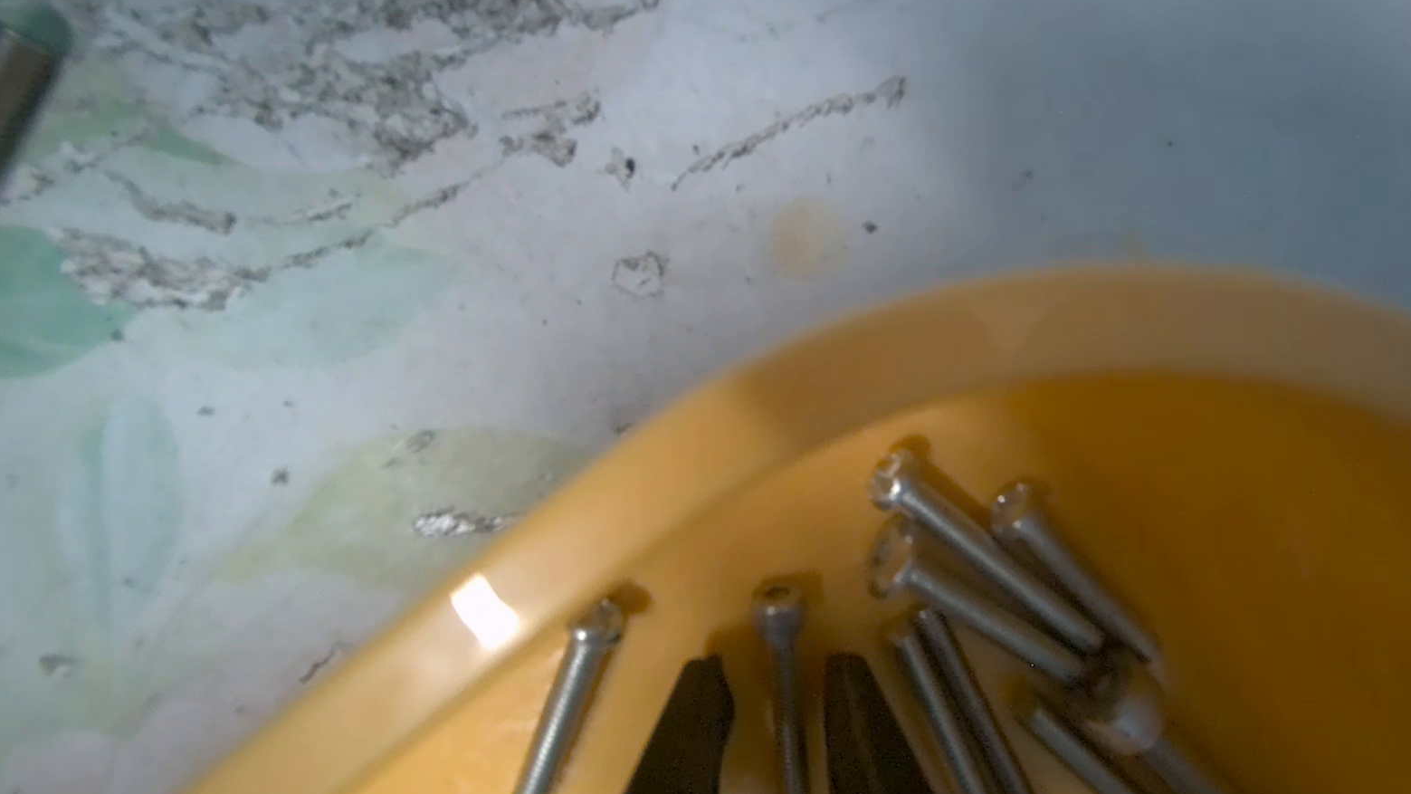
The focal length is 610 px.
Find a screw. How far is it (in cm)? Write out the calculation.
Pixel: (905, 492)
Opposite edges: (878, 465), (1070, 644)
Size in pixels = sqrt((1070 - 878)^2 + (644 - 465)^2) = 262 px
Actual size: about 4.0 cm
Depth = focal length * actual size / size in pixels = 610 * 4.0 / 262 = 9.3 cm
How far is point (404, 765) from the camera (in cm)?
9.6
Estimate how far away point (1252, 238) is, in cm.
10.1
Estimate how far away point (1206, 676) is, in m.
0.10
